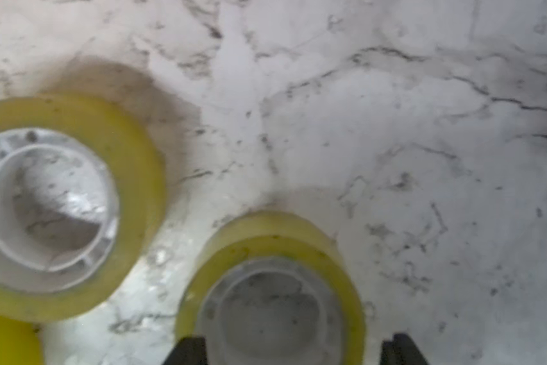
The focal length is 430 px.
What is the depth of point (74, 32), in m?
0.111
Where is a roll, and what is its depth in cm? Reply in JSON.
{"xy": [47, 170], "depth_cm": 11.4}
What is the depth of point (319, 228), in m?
0.118
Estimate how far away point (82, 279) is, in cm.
9.9
